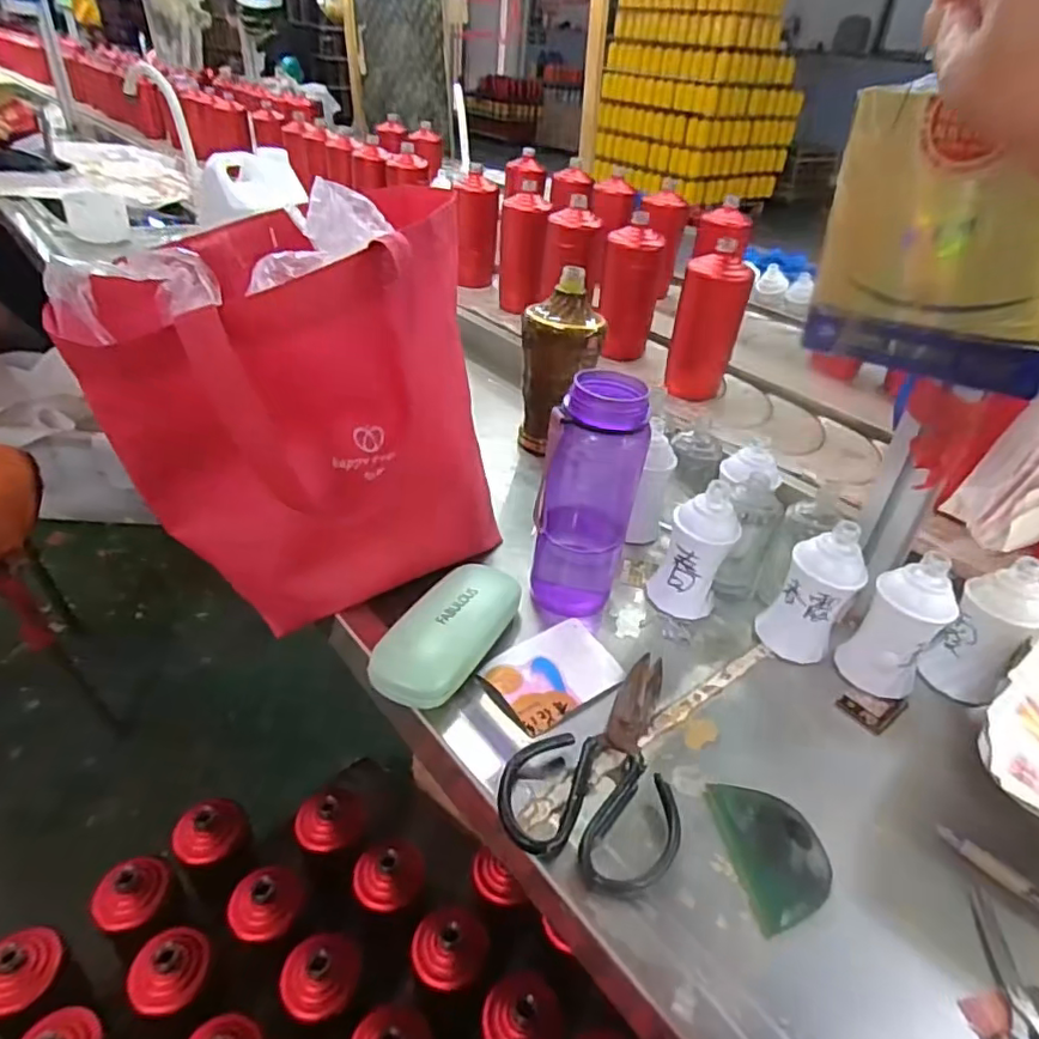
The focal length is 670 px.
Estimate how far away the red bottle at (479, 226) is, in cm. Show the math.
Endpoints: (476, 165), (476, 289)
Physical size: about 22.2 cm
Apparent size = 289 - 165 = 124 px
Depth = focal length * physical size / apparent size = 670 * 22.2 / 124 = 120.0 cm
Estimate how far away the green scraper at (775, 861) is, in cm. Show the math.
Endpoints: (707, 784), (774, 936)
Physical size: about 10.2 cm
Apparent size = sqrt((774 - 707)^2 + (936 - 784)^2) = 166 px
Depth = focal length * physical size / apparent size = 670 * 10.2 / 166 = 41.2 cm
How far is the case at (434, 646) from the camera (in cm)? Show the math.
Endpoints: (383, 697), (507, 574)
Physical size: about 13.3 cm
Apparent size = sqrt((507 - 383)^2 + (697 - 574)^2) = 175 px
Depth = focal length * physical size / apparent size = 670 * 13.3 / 175 = 50.9 cm
